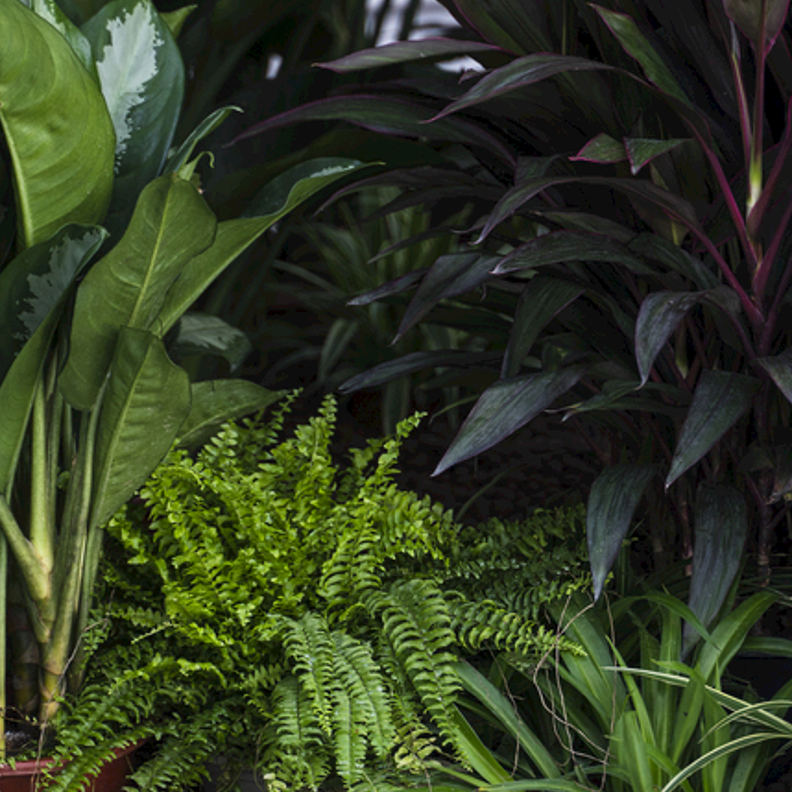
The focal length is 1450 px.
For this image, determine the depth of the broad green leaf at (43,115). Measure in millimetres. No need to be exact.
roughly 1132 mm
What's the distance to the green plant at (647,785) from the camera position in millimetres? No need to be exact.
roughly 1162 mm
